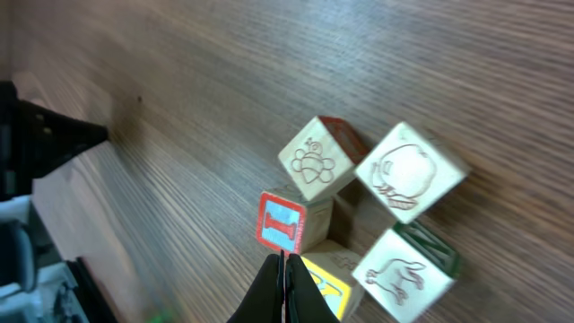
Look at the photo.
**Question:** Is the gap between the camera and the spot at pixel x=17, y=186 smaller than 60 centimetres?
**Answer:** yes

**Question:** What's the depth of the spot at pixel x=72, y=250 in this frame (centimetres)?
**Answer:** 43 centimetres

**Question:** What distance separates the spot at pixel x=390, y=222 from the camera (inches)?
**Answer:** 6 inches

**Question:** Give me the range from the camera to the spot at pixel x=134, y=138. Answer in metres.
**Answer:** 0.29 metres

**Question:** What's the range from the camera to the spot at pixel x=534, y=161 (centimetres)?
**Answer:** 11 centimetres

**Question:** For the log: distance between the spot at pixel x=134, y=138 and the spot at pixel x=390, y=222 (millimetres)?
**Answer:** 258 millimetres

